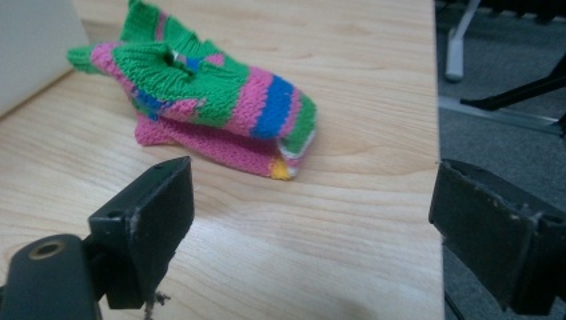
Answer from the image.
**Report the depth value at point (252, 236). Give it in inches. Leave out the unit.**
6.2

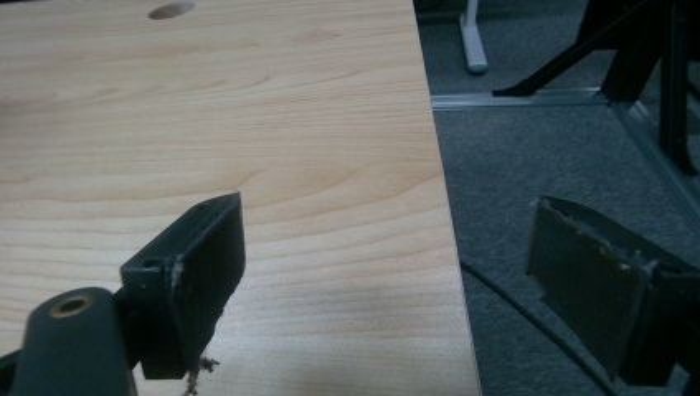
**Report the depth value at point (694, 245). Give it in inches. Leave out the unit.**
31.2

